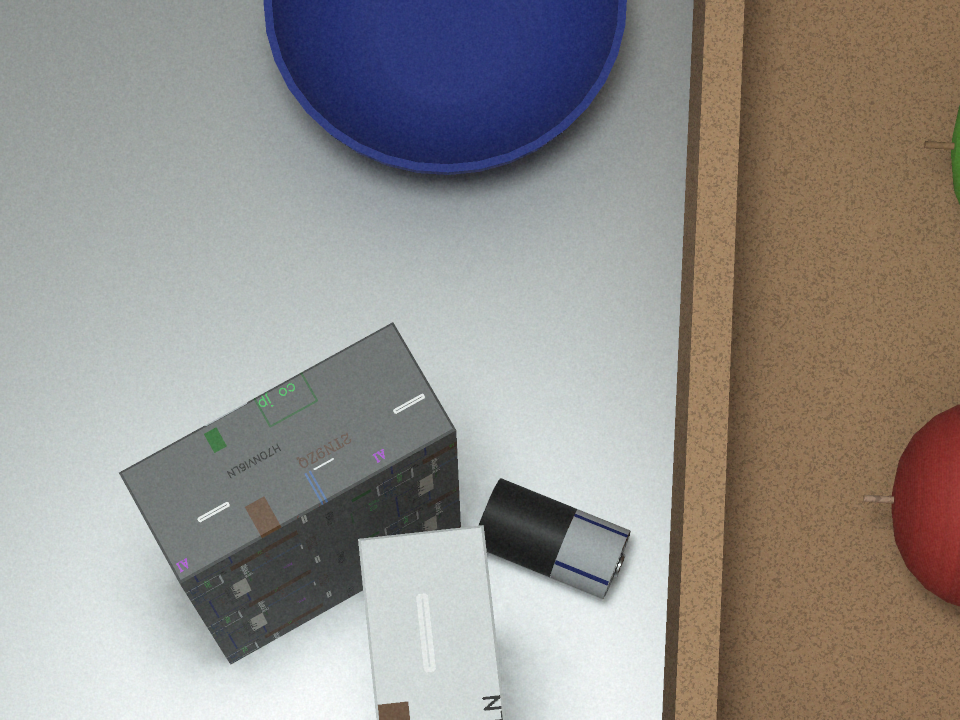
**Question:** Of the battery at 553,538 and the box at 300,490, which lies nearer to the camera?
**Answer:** box

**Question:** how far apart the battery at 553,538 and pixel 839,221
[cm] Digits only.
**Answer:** 16.3

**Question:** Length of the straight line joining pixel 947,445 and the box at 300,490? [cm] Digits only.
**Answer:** 23.5

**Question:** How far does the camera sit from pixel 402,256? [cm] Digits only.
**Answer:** 101.3

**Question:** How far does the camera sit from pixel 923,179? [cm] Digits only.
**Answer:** 101.5

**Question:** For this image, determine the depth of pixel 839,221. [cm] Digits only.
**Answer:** 101.1

